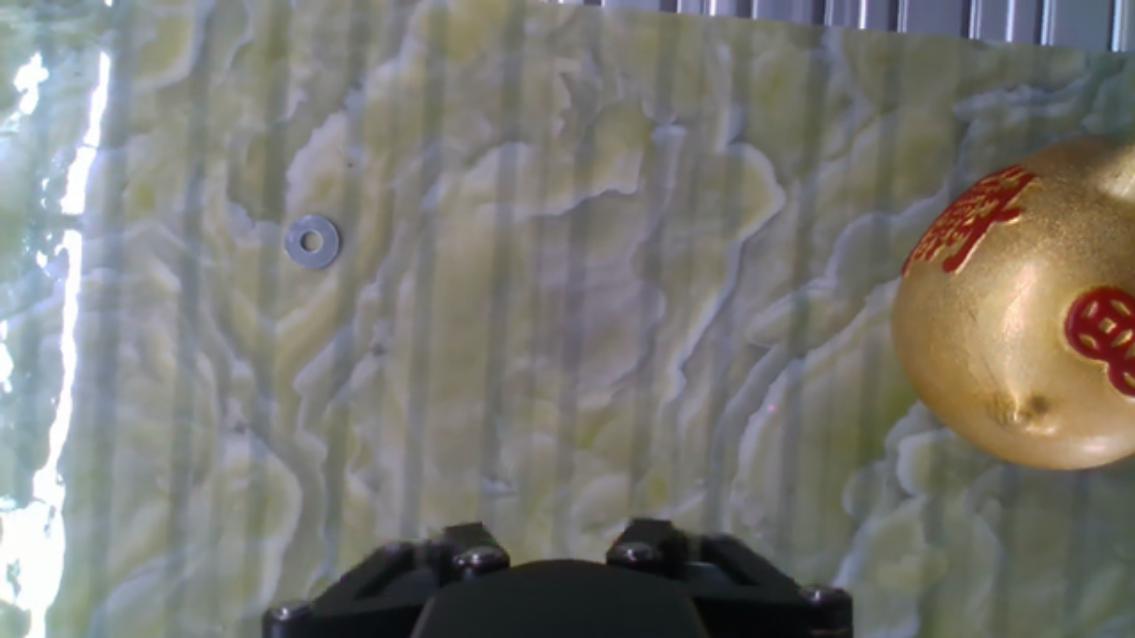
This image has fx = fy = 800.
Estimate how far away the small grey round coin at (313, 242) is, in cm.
40.7
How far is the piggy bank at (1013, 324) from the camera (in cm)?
35.1
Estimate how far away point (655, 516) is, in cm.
42.5
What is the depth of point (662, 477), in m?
0.425
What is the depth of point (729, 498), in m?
0.427
